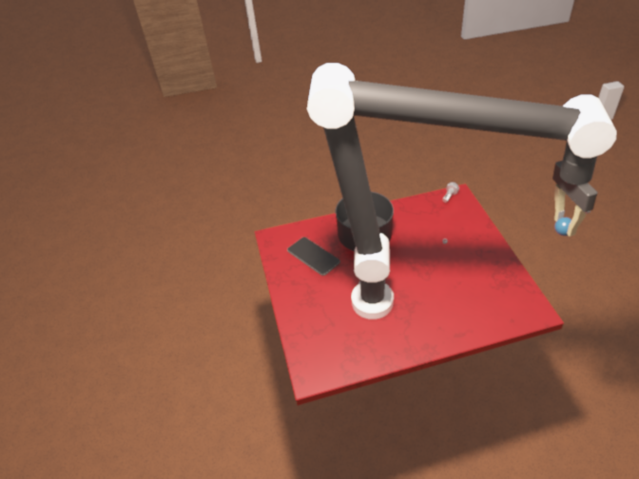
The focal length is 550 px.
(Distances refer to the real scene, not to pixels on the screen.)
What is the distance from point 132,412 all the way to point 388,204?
4.047 feet

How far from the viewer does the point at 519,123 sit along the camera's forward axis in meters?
1.000

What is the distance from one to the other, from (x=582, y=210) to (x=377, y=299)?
1.778 feet

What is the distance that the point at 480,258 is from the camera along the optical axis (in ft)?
5.052

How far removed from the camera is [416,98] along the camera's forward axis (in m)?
0.992

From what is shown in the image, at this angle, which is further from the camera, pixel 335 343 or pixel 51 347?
pixel 51 347

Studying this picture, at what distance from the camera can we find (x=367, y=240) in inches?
48.97

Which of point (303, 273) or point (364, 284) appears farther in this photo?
point (303, 273)

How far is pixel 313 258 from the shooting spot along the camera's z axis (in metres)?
1.580

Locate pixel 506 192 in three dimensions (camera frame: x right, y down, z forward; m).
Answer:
(0.958, -0.242, 2.742)

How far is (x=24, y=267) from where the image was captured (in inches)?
103.33

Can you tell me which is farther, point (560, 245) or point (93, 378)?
point (560, 245)

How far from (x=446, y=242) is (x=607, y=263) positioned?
1199 millimetres

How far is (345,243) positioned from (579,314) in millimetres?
1193

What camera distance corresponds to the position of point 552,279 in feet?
7.613

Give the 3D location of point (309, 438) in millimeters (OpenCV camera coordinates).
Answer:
(-34, 697, 1918)

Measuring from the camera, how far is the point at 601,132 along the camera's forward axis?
3.234ft
